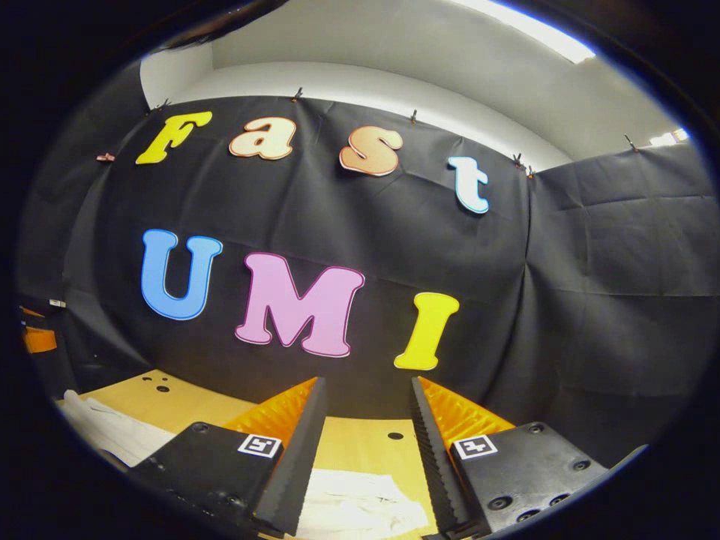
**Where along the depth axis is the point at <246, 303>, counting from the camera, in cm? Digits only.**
64.9

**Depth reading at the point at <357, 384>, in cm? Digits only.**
70.0

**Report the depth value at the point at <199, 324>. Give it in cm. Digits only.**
61.6

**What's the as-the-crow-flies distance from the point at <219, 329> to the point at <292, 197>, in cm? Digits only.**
51.6

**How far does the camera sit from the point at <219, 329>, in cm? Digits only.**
63.1

